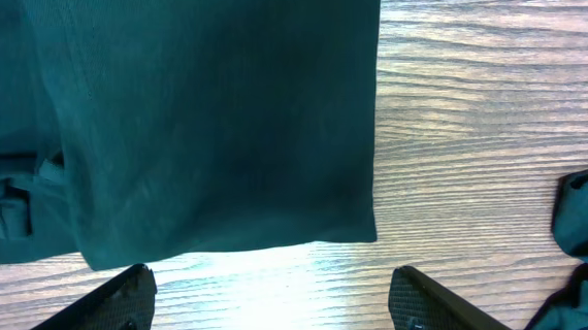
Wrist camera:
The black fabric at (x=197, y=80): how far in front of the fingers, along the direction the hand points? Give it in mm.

Approx. 111mm

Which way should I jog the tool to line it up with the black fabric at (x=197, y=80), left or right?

Left

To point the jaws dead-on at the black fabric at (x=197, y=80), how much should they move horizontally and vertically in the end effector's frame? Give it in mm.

41mm to the left, 35mm up

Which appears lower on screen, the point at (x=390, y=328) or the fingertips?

The point at (x=390, y=328)

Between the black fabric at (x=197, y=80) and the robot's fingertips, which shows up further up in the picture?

The black fabric at (x=197, y=80)

